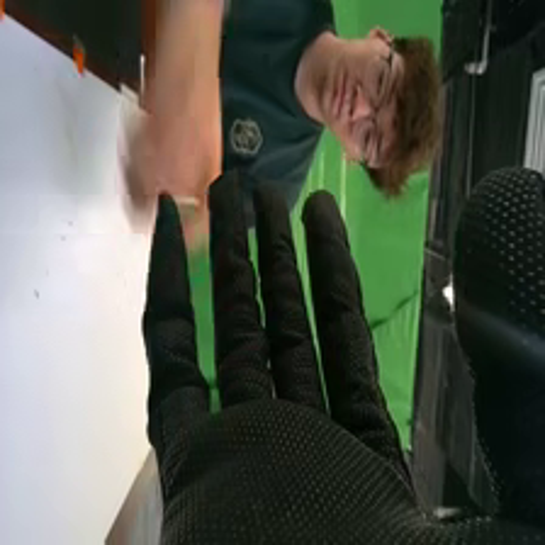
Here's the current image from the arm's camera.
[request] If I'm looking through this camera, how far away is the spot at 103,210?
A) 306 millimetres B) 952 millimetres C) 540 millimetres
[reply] A
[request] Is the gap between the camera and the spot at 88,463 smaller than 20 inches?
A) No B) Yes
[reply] B
